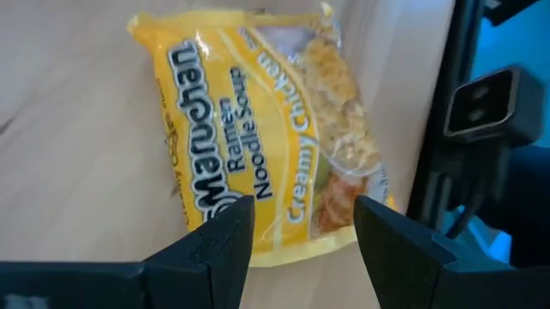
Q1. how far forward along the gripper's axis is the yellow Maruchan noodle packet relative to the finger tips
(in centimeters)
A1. Approx. 4.6 cm

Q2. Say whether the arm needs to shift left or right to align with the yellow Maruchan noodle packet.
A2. Left

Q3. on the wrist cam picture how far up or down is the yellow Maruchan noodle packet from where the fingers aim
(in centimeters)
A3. Up: 2.8 cm

